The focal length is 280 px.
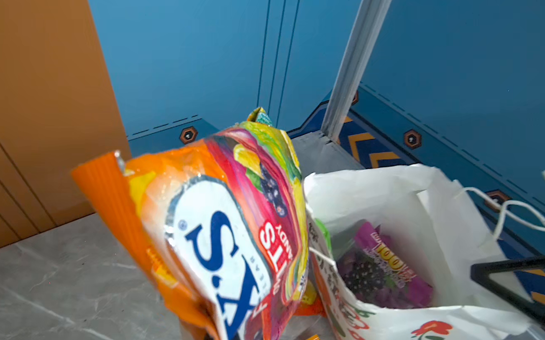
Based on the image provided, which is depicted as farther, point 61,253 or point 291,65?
point 291,65

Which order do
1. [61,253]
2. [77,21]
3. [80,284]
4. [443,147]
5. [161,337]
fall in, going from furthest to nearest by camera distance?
1. [443,147]
2. [61,253]
3. [80,284]
4. [161,337]
5. [77,21]

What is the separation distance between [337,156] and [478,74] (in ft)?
1.080

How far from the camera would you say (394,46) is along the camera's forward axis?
718 mm

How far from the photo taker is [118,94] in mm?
484

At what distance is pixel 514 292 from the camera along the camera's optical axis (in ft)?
1.016

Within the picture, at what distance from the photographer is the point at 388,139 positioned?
0.799 meters

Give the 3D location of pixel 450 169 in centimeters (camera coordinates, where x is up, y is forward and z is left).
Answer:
(-0.2, 69.5, -37.6)

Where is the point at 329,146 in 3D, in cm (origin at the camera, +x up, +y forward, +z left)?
(6.2, 86.9, -15.4)

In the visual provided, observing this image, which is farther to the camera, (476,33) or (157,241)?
(476,33)

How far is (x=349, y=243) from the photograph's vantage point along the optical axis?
524 mm

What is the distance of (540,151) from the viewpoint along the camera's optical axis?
57.1cm

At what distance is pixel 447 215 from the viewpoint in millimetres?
380

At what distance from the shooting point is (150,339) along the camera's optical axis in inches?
17.33

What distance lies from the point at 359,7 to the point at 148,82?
0.517 m

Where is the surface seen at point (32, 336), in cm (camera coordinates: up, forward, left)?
(-26.8, 40.1, 40.9)

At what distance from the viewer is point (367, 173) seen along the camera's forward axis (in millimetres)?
406

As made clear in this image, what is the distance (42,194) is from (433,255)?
2.242ft

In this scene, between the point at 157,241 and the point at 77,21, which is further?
the point at 77,21

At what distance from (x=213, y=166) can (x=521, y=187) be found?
2.261 ft

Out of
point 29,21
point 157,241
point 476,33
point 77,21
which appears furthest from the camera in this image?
point 476,33

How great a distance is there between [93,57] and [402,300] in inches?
23.30

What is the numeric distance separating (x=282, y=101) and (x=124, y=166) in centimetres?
71.0
